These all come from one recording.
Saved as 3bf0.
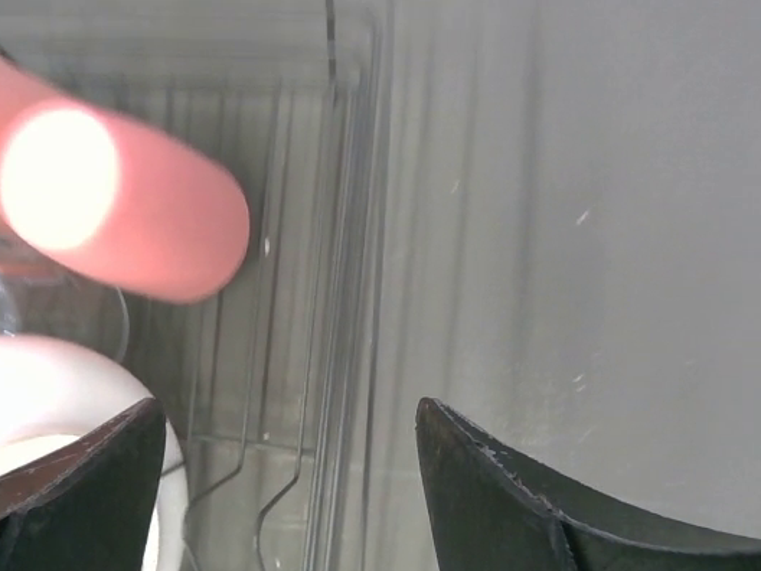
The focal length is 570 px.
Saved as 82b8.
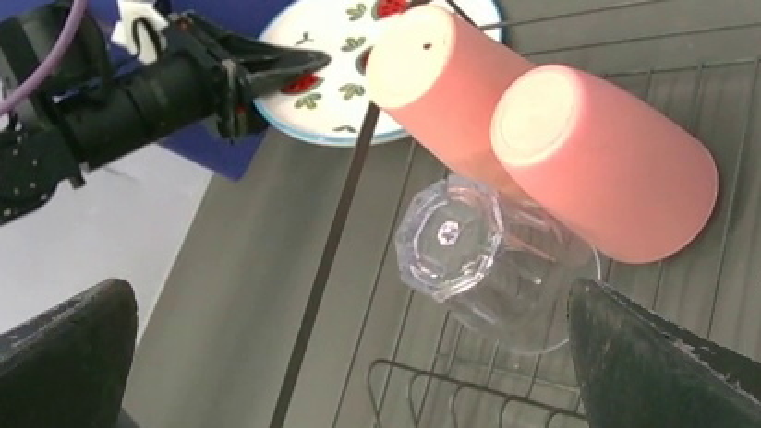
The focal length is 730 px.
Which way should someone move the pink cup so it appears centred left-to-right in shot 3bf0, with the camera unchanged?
right

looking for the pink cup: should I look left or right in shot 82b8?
right

